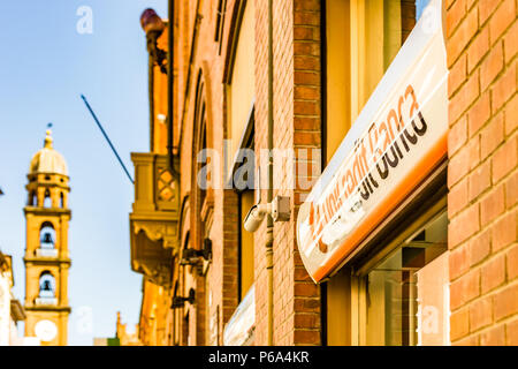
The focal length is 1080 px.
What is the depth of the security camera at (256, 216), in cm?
628.9
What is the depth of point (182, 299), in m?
15.008
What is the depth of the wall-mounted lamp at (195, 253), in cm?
1208.6
